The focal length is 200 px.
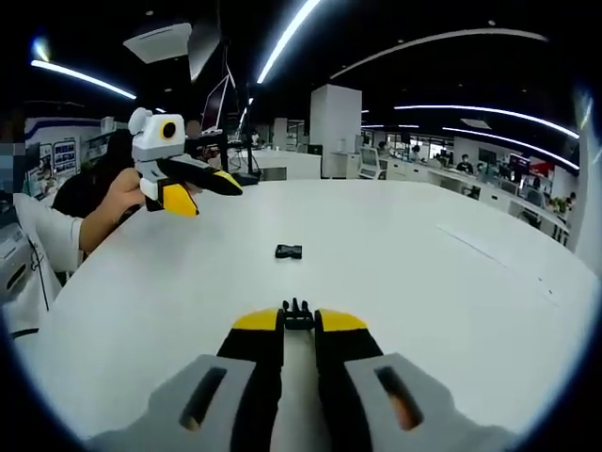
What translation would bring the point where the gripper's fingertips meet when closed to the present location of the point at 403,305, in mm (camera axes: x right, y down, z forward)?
(74, 12, 11)

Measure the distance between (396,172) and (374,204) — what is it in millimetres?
2744

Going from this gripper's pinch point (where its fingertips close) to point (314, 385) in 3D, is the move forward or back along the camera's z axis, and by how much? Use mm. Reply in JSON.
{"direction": "back", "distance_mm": 46}

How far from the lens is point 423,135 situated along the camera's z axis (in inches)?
184.20

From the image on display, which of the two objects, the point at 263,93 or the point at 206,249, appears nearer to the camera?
the point at 206,249

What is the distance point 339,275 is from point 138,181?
0.942 ft

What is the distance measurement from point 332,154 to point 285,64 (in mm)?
2467

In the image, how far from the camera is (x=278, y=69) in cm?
356.4

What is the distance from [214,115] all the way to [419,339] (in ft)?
2.99

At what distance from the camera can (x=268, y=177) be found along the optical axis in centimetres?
203.4

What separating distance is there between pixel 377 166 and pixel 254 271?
3.23 metres

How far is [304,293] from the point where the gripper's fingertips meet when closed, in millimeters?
31

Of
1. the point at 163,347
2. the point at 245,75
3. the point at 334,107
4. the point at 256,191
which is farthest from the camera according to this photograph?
the point at 334,107

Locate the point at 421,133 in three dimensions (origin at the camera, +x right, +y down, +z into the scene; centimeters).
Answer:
(364.3, -272.0, 468.9)

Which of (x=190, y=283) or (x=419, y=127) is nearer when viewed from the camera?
(x=190, y=283)

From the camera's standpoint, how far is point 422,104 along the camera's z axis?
12.260 ft

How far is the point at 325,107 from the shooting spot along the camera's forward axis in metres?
4.26

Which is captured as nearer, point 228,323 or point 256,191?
point 228,323

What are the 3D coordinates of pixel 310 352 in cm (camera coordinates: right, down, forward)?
(0.7, 8.0, 10.4)

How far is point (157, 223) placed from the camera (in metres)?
0.28

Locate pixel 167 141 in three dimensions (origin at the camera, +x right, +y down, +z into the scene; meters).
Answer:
(-0.185, -0.115, 0.214)

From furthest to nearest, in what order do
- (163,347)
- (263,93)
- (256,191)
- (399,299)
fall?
1. (263,93)
2. (256,191)
3. (399,299)
4. (163,347)

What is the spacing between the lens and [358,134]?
4.63 metres

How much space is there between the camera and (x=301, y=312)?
0.13 m

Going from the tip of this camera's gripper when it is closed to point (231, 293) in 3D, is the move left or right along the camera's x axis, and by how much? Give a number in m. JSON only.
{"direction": "left", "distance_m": 0.069}

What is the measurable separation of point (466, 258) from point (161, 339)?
0.34 meters

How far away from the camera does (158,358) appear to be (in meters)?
0.08
